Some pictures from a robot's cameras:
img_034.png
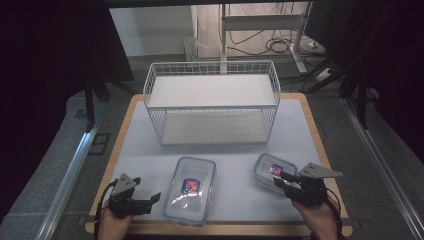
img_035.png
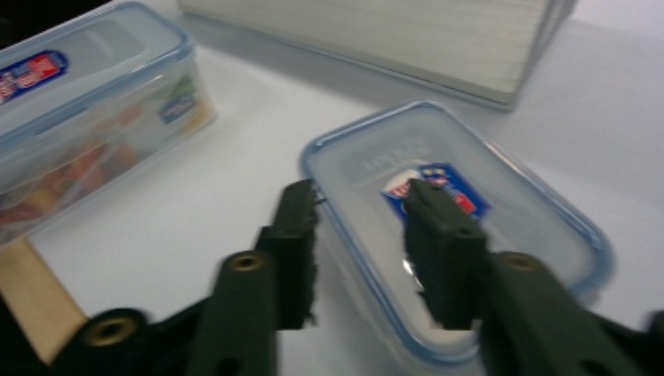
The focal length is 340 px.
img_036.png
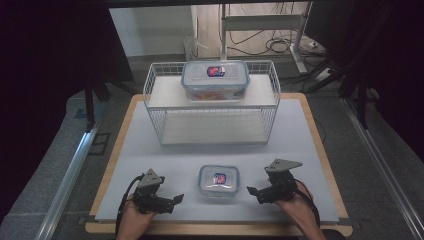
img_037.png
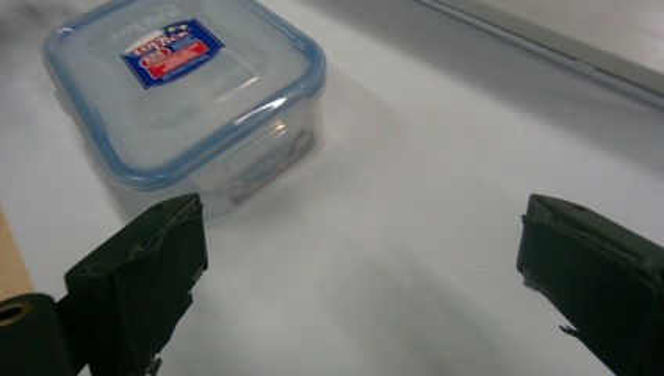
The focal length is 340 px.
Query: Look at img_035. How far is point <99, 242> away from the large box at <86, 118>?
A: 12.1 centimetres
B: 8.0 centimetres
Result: B
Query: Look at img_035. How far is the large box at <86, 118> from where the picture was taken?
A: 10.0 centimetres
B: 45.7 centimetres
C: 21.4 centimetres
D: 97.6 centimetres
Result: C
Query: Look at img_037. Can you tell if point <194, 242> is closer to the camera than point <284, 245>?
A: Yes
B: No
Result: A
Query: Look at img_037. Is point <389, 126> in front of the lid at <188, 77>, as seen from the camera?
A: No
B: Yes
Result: A
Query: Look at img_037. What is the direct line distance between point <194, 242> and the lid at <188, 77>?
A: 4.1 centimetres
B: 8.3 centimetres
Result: B
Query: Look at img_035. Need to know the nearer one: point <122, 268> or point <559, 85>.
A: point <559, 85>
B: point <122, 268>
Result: B
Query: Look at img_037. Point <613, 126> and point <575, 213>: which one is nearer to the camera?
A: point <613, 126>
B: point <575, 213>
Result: B
